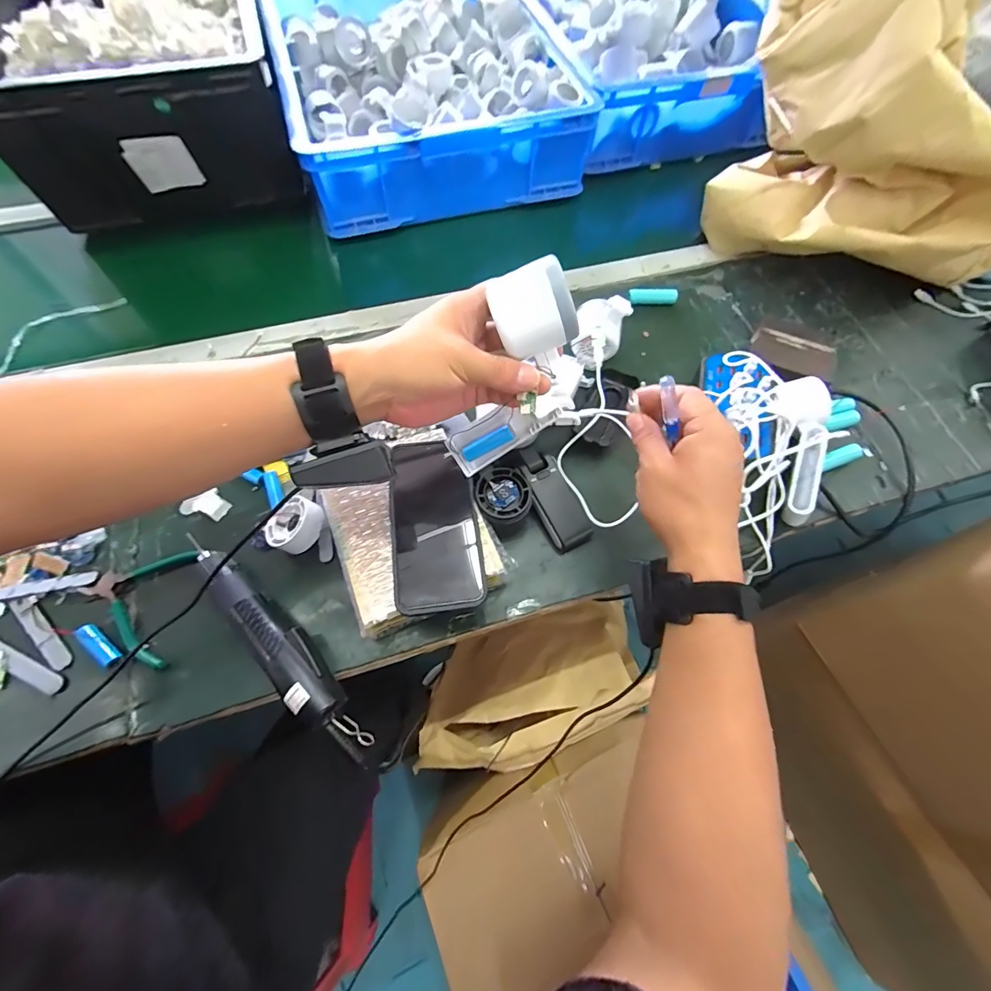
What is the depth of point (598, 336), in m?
0.50
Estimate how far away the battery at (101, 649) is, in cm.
38.6
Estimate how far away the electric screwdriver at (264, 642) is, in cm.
39.1
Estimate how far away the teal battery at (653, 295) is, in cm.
59.6
